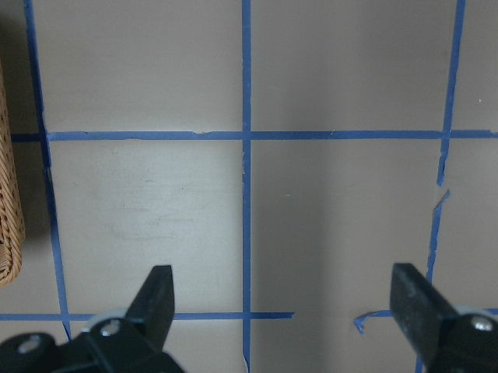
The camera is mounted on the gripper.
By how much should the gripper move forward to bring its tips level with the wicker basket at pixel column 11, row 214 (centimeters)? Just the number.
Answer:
21
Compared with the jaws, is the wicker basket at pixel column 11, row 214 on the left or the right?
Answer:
left
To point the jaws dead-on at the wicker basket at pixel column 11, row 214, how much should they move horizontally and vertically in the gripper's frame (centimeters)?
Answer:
27 left; 4 down
